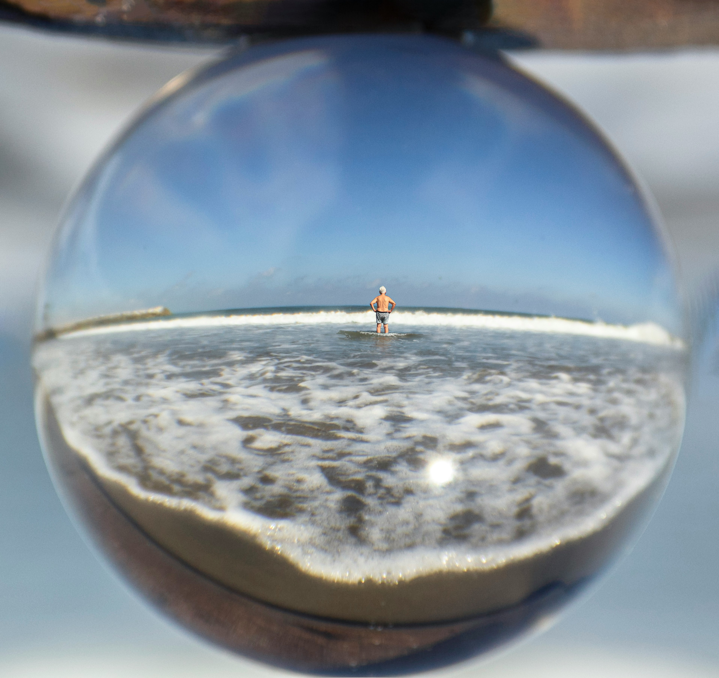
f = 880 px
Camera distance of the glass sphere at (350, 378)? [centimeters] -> 10.6 centimeters
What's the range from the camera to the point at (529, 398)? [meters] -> 0.112 meters
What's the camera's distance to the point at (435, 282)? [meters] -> 0.103 meters
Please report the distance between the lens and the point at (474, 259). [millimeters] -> 105 millimeters
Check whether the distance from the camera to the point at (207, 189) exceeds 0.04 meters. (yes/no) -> yes
